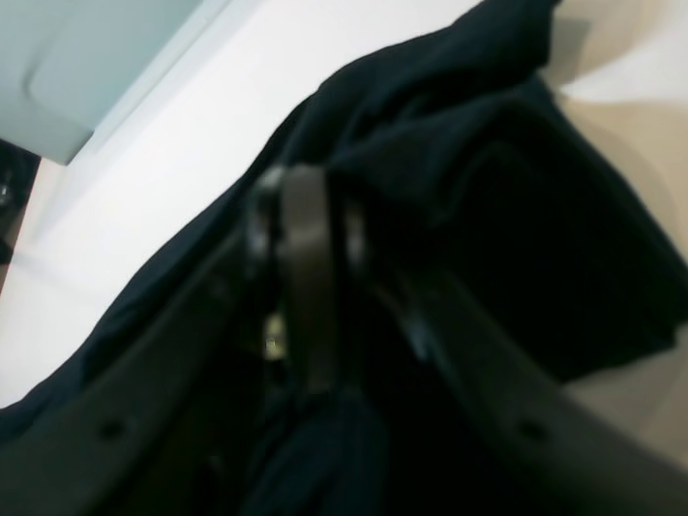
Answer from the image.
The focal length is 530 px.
**How far is point column 463, row 325 from me, looking through this camera? No need to be exact.**
~76 mm

**With point column 613, row 13 as zero, what's the depth of point column 38, row 199? No need to be exact.**
~594 mm

**Of point column 483, row 397 and point column 165, row 188, which has the smaller depth?**
point column 483, row 397

**Which sits closer to the camera, point column 205, row 349 or point column 176, row 56, in this frame?**
point column 205, row 349

